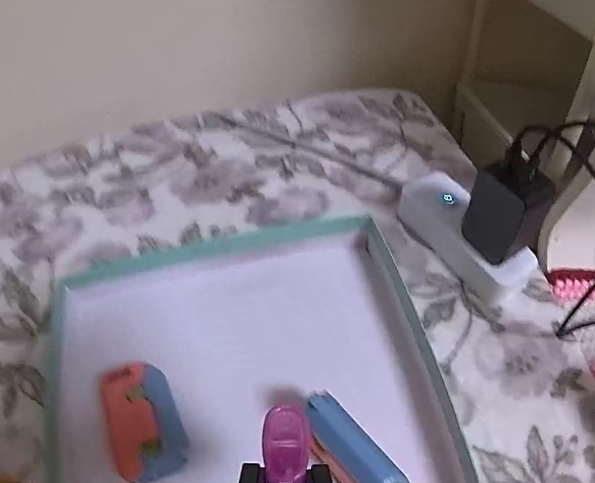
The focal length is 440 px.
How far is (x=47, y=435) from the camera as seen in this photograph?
207 mm

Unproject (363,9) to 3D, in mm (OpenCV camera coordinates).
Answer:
(74, -269, 451)

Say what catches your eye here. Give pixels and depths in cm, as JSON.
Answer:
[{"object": "pink tube", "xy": [283, 449], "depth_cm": 9.8}]

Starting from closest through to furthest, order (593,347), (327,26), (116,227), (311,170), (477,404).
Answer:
(477,404), (593,347), (116,227), (311,170), (327,26)

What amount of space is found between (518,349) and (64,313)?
1.031 feet

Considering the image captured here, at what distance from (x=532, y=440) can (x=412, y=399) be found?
8.5cm

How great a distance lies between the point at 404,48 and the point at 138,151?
0.33 metres

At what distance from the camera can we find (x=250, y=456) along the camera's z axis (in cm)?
22.2

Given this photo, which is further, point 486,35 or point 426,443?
point 486,35

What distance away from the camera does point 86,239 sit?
344 mm

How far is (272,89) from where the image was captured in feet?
1.61

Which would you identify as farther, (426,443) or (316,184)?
(316,184)

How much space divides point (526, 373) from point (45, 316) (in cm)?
34.8

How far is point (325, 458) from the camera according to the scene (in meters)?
0.20

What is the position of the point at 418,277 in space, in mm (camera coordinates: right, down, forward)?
(87, 24, 312)

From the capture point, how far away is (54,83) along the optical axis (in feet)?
1.35

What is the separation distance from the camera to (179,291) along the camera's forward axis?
301 mm

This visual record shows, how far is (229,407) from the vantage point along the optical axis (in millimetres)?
242
